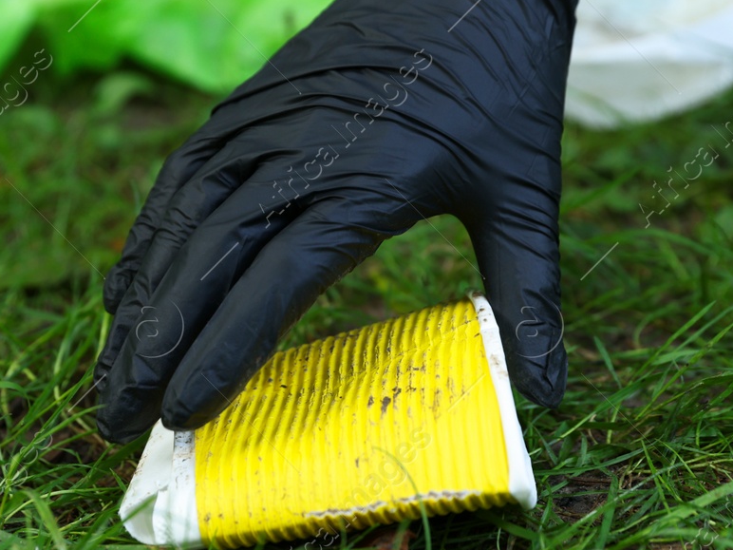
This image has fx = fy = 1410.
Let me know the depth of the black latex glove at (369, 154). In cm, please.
~38.6 cm
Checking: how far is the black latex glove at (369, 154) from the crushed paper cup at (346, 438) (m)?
~0.077 m
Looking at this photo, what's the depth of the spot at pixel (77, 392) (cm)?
~41.6 cm
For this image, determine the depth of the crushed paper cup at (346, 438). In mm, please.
~357 mm
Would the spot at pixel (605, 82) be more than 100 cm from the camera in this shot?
no
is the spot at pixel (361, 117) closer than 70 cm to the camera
yes
